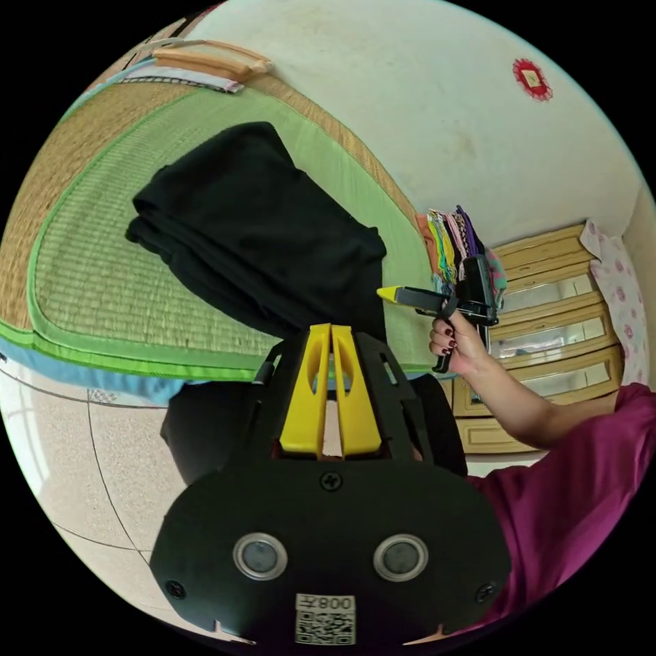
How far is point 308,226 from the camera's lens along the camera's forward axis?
383mm

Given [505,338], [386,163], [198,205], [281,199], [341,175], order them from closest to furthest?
[198,205], [281,199], [341,175], [386,163], [505,338]

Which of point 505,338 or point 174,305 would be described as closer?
point 174,305

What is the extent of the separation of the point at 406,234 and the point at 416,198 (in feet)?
2.703

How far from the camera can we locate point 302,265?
365 millimetres

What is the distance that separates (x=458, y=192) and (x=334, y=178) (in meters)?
1.602

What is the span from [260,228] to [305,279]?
125mm

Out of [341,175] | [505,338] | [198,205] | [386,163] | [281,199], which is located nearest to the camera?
[198,205]

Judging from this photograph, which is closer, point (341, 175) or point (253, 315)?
point (253, 315)

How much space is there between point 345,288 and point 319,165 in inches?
21.04

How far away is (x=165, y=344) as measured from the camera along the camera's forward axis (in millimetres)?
228

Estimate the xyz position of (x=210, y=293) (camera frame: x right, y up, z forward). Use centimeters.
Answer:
(-17.9, 5.3, 26.5)

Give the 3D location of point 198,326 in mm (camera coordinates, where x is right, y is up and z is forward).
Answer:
(-205, 3, 270)

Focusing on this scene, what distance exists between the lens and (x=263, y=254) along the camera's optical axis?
0.987 feet

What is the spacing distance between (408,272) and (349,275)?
2.172 ft

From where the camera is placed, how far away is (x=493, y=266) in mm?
1574

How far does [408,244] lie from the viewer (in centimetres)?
109.6

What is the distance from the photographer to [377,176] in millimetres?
1017

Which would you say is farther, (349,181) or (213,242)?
(349,181)

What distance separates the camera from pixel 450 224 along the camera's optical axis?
1359 mm

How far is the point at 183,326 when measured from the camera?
0.252 meters

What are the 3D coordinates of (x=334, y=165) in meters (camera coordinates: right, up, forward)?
(0.024, 0.685, 0.662)

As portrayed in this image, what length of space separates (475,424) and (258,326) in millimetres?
3172
